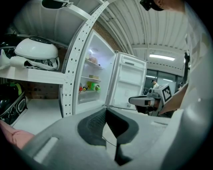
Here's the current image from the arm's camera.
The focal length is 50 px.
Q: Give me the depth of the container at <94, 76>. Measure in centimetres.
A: 67.9 cm
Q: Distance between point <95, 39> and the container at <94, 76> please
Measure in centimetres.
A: 45.1 cm
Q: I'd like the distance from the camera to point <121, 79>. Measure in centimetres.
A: 65.3 cm
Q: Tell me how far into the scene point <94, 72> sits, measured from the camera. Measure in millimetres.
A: 891 mm
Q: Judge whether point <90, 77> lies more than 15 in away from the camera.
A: yes
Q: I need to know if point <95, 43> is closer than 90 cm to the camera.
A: yes
